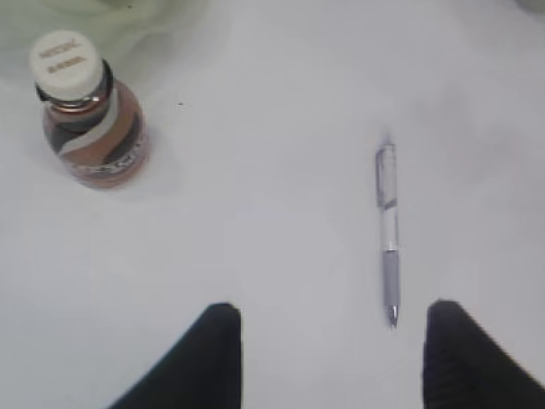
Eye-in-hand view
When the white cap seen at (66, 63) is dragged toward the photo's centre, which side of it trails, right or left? left
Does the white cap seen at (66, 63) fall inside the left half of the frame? yes
